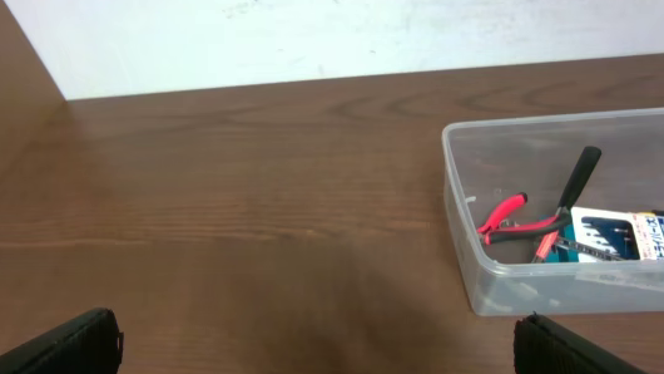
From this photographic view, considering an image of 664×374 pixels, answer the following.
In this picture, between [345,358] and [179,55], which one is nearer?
[345,358]

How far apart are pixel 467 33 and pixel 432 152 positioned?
0.238 meters

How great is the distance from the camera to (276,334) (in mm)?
390

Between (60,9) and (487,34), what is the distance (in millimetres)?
695

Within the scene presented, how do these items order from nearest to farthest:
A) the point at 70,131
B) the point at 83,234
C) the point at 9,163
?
the point at 83,234
the point at 9,163
the point at 70,131

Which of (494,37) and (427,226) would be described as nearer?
(427,226)

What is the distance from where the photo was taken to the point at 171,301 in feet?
1.397

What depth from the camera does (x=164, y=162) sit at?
59.9 centimetres

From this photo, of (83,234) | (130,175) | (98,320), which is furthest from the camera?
(130,175)

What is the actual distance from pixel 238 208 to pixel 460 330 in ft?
0.964

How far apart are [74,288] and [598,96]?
2.463 feet

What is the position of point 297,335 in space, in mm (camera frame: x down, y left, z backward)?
(142, 33, -387)

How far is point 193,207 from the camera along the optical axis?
525mm

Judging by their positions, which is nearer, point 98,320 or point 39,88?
point 98,320

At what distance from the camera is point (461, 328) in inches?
14.93

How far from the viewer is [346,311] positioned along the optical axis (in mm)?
401

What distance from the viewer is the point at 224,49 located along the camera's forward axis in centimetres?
68.7

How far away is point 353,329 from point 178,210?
280mm

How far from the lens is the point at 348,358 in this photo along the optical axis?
14.51 inches

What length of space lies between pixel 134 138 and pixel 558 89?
2.203 ft

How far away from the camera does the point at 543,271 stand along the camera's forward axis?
0.308 m

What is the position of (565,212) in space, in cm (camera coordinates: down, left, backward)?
(2.6, -23.7, -41.8)

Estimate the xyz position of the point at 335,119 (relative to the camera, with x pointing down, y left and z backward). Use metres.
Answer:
(-0.104, -0.004, -0.632)
